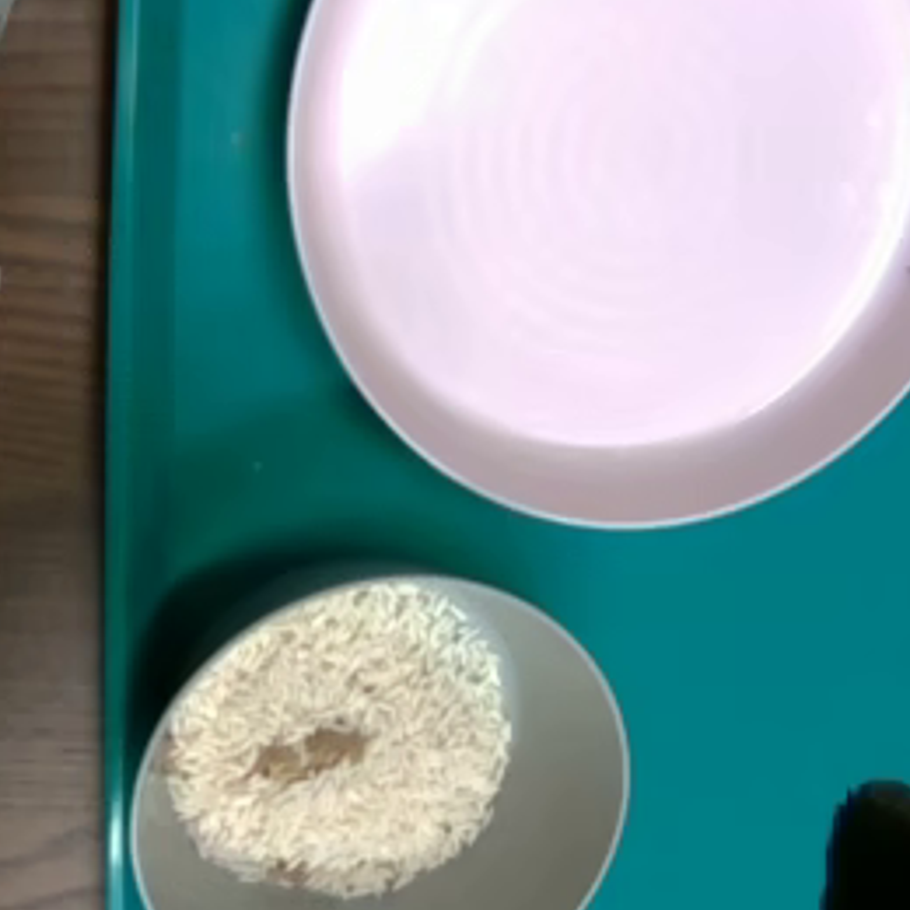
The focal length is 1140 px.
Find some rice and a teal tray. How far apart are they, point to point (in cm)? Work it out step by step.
Rice: at (337, 747), depth ≈ 28.8 cm
Teal tray: at (771, 624), depth ≈ 33.0 cm
Gap in the image plane ≈ 13.0 cm
Depth gap = 33.0 − 28.8 = 4.2 cm
Distance = √(gap in the image plane² + depth gap²) = √(13.0² + 4.2²) = 13.7 cm
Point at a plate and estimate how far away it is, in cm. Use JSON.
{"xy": [656, 106], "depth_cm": 28.0}
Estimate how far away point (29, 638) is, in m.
0.291
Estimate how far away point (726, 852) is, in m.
0.347
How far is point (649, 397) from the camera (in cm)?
29.9
